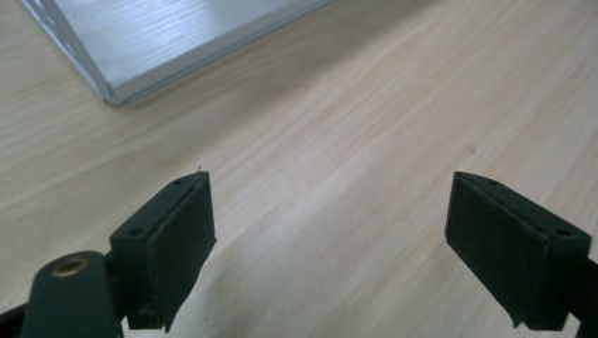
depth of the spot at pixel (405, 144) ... 0.162 metres
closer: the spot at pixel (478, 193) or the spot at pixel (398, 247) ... The spot at pixel (478, 193)
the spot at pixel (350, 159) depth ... 0.153 metres
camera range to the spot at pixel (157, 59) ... 0.154 metres
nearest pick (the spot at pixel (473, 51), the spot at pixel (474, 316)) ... The spot at pixel (474, 316)
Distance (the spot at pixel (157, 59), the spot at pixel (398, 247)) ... 0.147 metres
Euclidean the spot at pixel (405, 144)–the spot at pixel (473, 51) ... 0.102 metres
